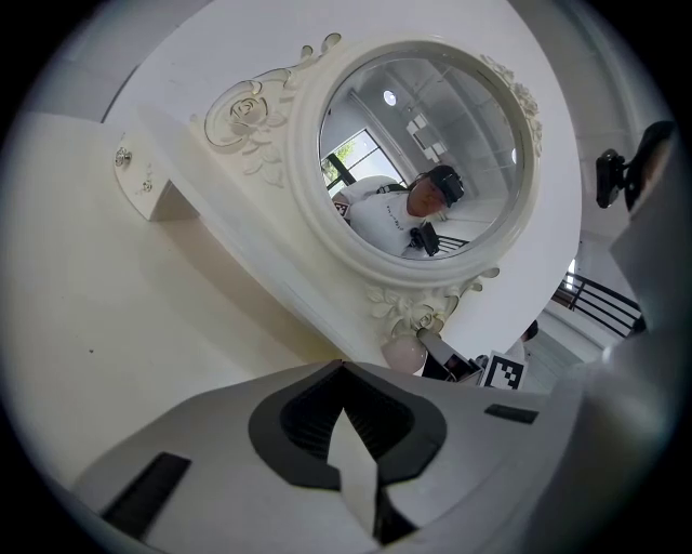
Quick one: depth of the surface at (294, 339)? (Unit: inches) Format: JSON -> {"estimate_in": 9.9}
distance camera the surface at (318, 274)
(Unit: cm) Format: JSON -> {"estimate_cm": 28.0}
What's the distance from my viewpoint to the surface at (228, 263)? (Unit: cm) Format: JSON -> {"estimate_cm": 22.1}
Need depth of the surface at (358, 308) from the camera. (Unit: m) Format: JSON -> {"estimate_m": 0.313}
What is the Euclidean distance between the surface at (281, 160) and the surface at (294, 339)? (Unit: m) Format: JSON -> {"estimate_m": 0.286}
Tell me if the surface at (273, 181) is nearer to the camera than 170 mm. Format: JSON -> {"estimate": false}
